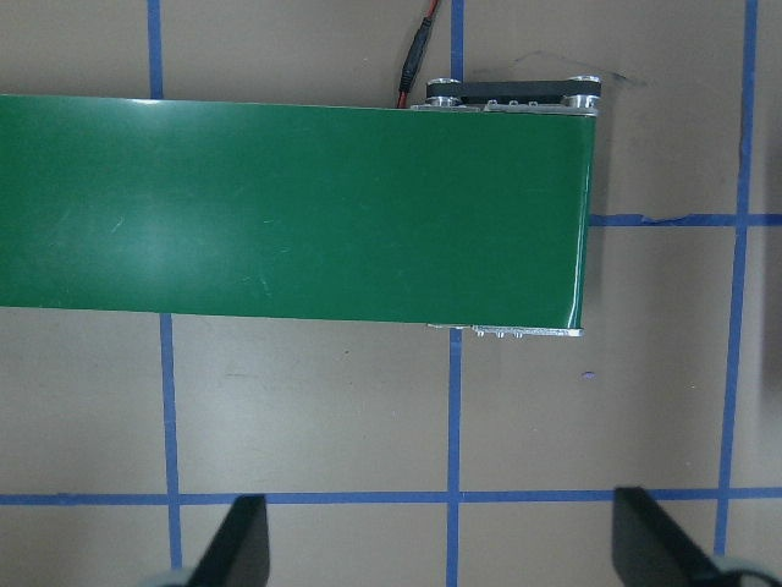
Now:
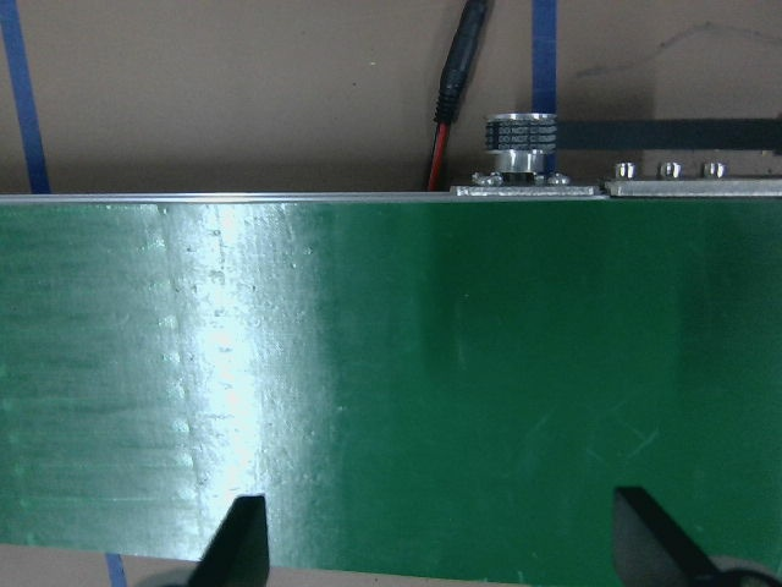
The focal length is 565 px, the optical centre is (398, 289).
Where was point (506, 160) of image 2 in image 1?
[437, 100]
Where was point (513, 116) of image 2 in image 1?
[441, 80]
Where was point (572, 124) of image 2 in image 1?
[468, 83]
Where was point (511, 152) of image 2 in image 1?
[439, 97]
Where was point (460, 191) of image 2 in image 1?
[415, 106]
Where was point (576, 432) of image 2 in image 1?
[471, 236]
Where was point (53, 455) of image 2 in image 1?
[172, 256]
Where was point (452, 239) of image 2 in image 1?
[411, 131]
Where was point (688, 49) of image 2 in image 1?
[529, 62]
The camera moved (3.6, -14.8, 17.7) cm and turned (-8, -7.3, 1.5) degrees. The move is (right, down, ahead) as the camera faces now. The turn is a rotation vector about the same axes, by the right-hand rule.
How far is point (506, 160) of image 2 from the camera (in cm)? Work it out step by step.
Match in image 1: (437, 100)
Lens distortion: small
With the camera's turn undone = (437, 100) rotated by (8, 7.3, -1.5) degrees = (509, 1)
Disparity in y = 1 - 160 = -159 px
Pixels from centre = 1 - 289 = -288 px
Depth = (focal length * move down - pixels from centre * move ahead) / disparity = (565 * (-14.8) - (-288) * 17.7) / (-159) = (-8362 - (-5097.6)) / (-159) = -3264.4 / (-159) = 20.5 cm
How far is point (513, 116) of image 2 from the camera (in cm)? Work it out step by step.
Match in image 1: (441, 80)
Lens distortion: small
With the camera's turn undone = (441, 80) rotated by (8, 7.3, -1.5) degrees = (513, -22)
Disparity in y = -22 - 116 = -138 px
Pixels from centre = -22 - 289 = -311 px
Depth = (focal length * move down - pixels from centre * move ahead) / disparity = (565 * (-14.8) - (-311) * 17.7) / (-138) = (-8362 - (-5504.7)) / (-138) = -2857.3 / (-138) = 20.7 cm
